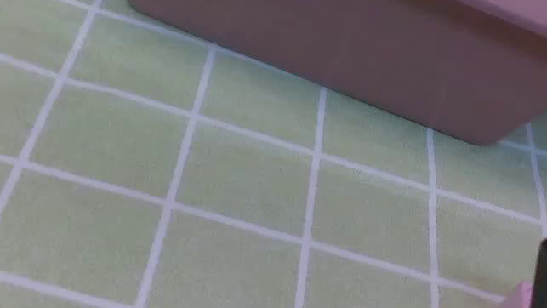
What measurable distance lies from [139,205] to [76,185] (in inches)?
0.79

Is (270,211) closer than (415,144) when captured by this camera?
Yes

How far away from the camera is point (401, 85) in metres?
0.29

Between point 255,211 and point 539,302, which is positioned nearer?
point 539,302

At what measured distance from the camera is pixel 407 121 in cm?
30.9

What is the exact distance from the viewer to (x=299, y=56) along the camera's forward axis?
29.1 cm

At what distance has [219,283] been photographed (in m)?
0.24

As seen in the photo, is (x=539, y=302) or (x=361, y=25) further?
(x=361, y=25)

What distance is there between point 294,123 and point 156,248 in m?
0.08

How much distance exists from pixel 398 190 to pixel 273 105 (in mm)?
57

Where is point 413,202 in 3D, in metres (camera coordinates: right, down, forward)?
(0.052, 0.018, 0.284)

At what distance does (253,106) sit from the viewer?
288mm

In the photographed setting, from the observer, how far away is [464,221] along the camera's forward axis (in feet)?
0.94

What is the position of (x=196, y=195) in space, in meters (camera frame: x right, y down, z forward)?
(-0.025, 0.013, 0.256)

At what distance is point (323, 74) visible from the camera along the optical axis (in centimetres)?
29.7

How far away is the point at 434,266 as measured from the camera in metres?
0.27

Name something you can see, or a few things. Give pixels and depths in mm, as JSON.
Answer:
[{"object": "box", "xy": [350, 8], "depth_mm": 258}]

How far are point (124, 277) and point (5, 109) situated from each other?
7.1cm
